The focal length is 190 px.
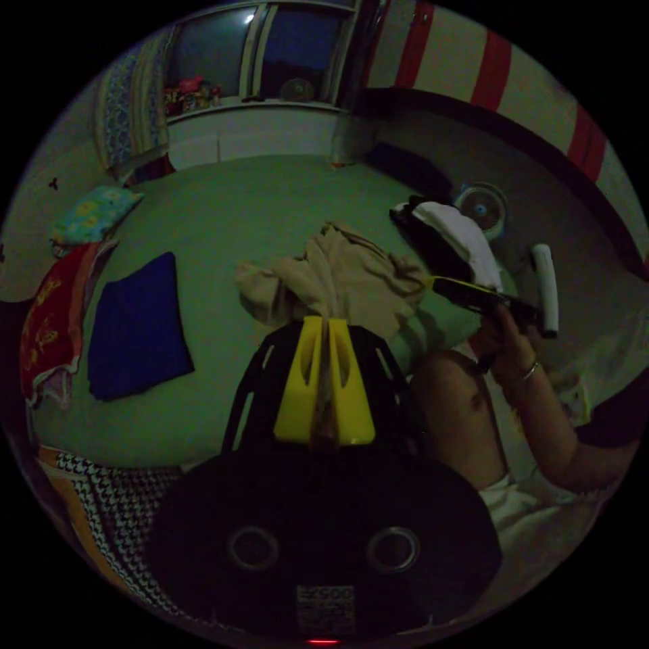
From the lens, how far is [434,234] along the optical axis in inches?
21.04

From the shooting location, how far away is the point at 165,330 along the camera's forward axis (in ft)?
1.09

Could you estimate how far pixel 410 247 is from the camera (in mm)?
626

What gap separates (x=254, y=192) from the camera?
69.3 cm

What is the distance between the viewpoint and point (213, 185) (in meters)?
0.72

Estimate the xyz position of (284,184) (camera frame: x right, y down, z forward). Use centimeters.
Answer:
(-20.8, -72.5, 76.8)

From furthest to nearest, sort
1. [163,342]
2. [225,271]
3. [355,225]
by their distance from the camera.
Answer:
1. [355,225]
2. [225,271]
3. [163,342]

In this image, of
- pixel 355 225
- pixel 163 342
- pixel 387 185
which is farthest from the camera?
pixel 387 185

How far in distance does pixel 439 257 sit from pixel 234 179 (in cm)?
107.4

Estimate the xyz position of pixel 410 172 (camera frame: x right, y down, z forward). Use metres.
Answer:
(0.650, -1.242, 1.092)

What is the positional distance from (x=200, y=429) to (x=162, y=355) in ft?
0.57

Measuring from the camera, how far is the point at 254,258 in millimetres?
484

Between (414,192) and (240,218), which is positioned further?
(414,192)

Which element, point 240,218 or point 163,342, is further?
point 240,218

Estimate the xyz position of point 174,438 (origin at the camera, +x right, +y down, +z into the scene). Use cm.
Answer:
(-31.8, 22.2, 28.0)

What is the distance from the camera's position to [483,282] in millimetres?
450

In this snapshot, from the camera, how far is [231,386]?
13.60 inches

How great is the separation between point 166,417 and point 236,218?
0.65m

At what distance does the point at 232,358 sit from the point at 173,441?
23.0 cm

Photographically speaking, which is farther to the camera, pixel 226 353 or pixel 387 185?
pixel 387 185

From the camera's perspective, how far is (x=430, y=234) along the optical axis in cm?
54.6

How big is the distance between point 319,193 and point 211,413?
3.095 ft

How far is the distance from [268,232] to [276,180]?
0.54 m
